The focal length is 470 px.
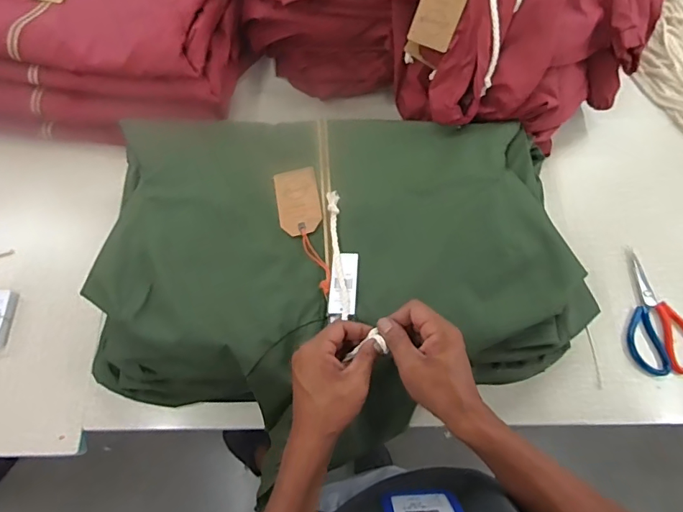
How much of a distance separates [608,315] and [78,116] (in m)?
0.912

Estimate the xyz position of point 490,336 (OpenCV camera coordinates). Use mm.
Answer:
(176, 94, 552)

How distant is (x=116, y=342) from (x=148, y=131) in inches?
11.51

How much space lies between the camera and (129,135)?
64.9 centimetres

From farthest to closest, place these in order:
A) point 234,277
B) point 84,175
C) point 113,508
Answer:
point 113,508 → point 84,175 → point 234,277

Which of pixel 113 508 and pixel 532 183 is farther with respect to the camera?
pixel 113 508

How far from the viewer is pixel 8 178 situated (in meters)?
0.791

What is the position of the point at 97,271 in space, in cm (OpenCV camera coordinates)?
(-30.9, 1.9, 58.6)

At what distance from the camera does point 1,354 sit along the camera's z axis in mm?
665

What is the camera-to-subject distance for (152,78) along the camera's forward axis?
704mm

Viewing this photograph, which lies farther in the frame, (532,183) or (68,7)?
(68,7)

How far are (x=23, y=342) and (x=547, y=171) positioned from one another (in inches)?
34.32

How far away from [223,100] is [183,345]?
1.295 ft

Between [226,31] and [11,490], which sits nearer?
[226,31]

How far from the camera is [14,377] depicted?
0.657 meters

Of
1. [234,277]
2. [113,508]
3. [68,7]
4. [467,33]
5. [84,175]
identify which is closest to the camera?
[234,277]

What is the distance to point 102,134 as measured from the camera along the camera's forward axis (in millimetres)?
808

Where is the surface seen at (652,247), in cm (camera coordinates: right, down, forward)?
(50.5, -1.4, 76.2)

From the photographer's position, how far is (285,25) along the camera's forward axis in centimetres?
75.3

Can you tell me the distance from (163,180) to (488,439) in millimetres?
501

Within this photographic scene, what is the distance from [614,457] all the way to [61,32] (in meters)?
1.571

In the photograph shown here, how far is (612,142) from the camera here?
832 millimetres

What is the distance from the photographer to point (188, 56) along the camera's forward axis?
684 mm
